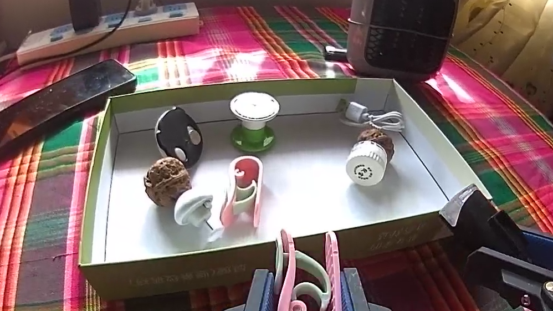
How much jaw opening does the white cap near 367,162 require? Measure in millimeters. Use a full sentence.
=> In reality, the white cap near 367,162 is 28 mm wide.
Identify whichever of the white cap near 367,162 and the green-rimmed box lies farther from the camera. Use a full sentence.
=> Of the white cap near 367,162 and the green-rimmed box, the one with the larger depth is the white cap.
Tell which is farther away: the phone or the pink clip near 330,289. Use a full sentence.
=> Between the pink clip near 330,289 and the phone, the one that lies farther from the camera is the phone.
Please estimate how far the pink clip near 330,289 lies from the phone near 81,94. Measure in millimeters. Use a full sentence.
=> The actual distance between the pink clip near 330,289 and the phone near 81,94 is close to 286 mm.
